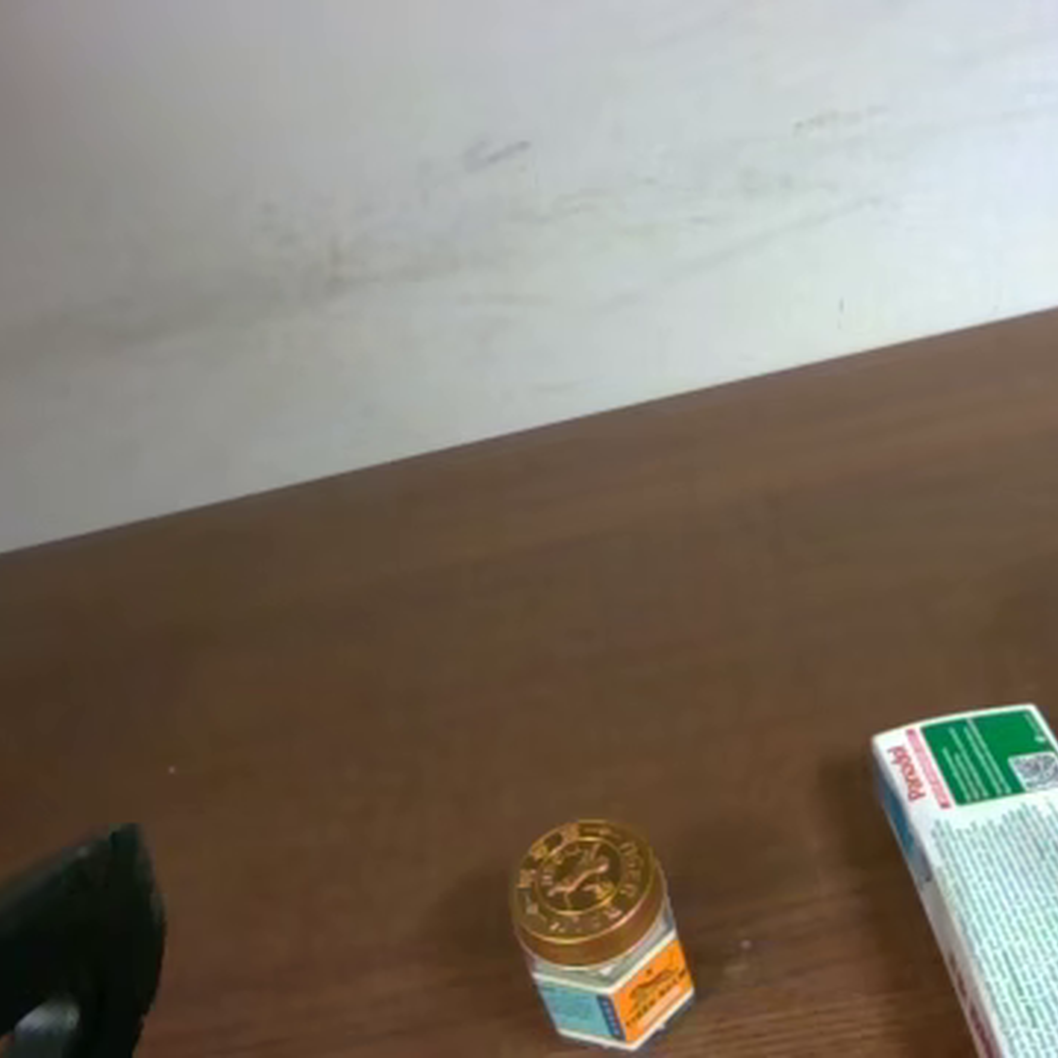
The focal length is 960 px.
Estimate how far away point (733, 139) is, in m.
0.56
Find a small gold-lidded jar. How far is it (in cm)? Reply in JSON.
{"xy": [598, 930], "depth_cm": 23.3}
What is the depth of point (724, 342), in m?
0.62
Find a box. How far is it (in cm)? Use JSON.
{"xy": [983, 792], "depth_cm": 26.7}
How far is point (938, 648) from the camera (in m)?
0.37
